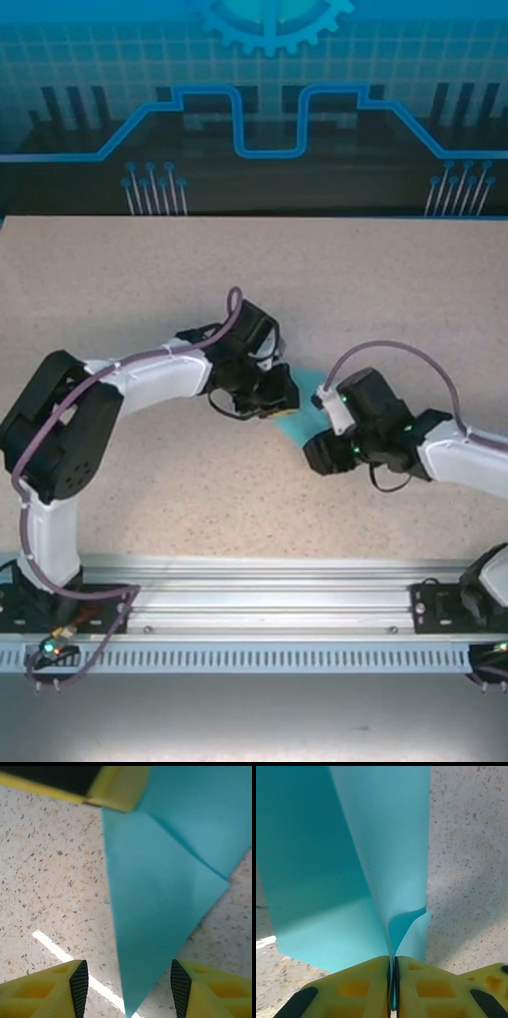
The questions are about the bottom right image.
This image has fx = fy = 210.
1. Tell me whether the light-blue paper at (327, 866) is left or right of the end effector.
It's left for the light-blue paper at (327, 866).
2. up or down, end-effector frame, gripper line to the light-blue paper at (327, 866), how far
Offset is 0.036 metres up.
3. Robot, how far forward along the gripper's axis is the light-blue paper at (327, 866) from your fingertips?
I'd say 0.028 metres.
